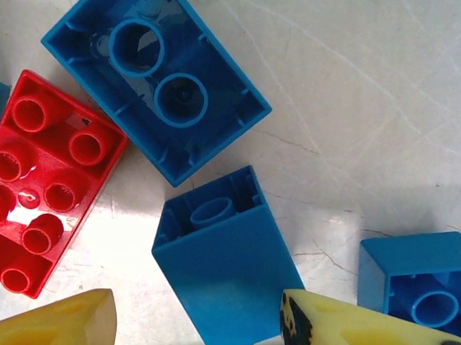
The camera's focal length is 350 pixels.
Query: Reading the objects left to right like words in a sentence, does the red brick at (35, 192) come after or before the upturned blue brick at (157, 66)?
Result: Before
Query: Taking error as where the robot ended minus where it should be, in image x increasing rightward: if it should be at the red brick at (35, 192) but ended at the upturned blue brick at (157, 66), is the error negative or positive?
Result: Positive
